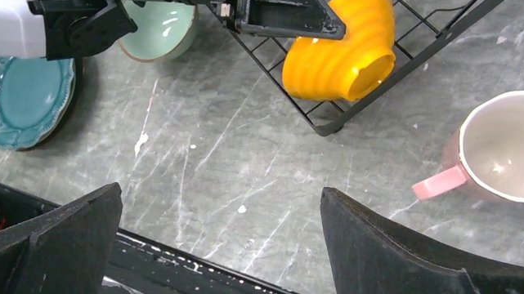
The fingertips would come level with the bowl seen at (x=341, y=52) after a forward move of 0.17 m.
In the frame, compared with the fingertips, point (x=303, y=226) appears lower.
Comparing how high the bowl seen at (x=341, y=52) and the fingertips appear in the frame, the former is higher.
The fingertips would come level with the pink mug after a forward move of 0.14 m.
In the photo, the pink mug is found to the right of the gripper.
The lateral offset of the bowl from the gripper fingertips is 0.10 m right.
